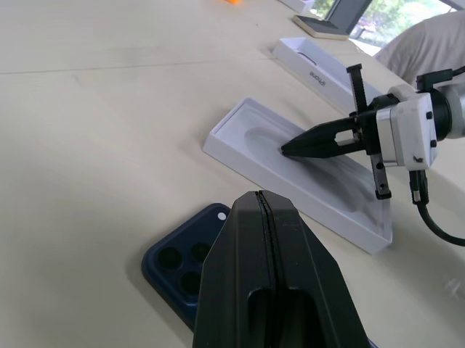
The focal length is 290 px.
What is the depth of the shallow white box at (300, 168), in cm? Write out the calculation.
Actual size: about 17.5 cm
Edges: (221, 120), (391, 225)
Apparent size = sqrt((391 - 221)^2 + (225 - 120)^2) = 200 px
Distance from the camera = focal length * actual size / apparent size = 290 * 17.5 / 200 = 25.4 cm
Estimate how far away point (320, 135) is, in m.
0.253
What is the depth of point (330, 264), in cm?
6.6
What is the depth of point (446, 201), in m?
0.337
